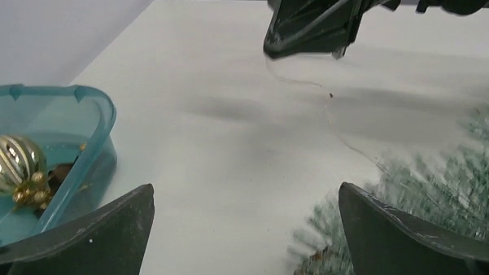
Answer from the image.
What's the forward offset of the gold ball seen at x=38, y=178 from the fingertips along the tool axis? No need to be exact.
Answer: Still 12cm.
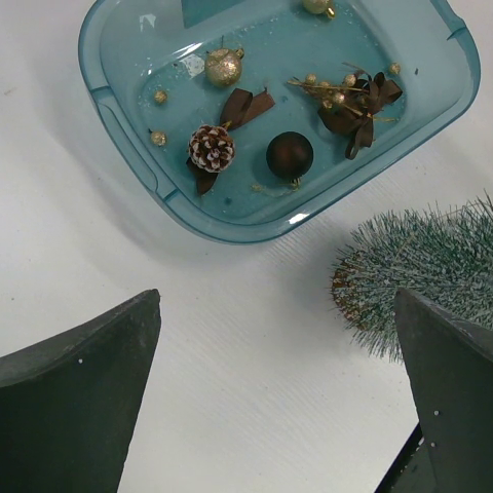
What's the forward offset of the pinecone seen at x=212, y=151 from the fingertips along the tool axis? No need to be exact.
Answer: Still 23cm.
